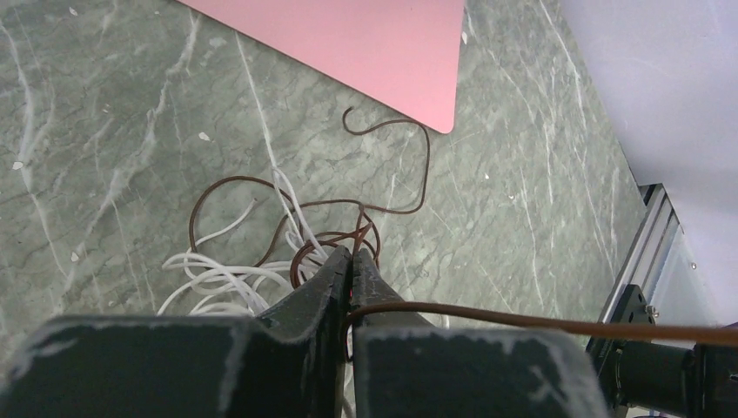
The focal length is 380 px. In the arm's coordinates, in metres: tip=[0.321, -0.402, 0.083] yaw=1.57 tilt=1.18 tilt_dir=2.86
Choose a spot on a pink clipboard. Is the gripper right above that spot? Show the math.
Pink clipboard: at (380, 43)
Spot straight below the gripper: (283, 264)
Gap right in the image: about 0.060 m
Gap up in the image: about 0.158 m
Image right, in the arm's axes = (cos(yaw), sin(yaw)) = (cos(1.57), sin(1.57)) = (0.001, 1.000)
Image up, in the arm's axes = (-sin(yaw), cos(yaw)) = (-1.000, 0.001)
Move = gap right * image right + gap up * image up = 0.060 * (0.001, 1.000) + 0.158 * (-1.000, 0.001) = (-0.158, 0.060) m
Target = tip + move = (0.321, -0.402) + (-0.158, 0.060) = (0.163, -0.342) m
Length of the move = sqrt((-0.158)^2 + 0.060^2) = 0.169 m
Lined up (within 0.02 m)? 0.169 >= 0.02, so no
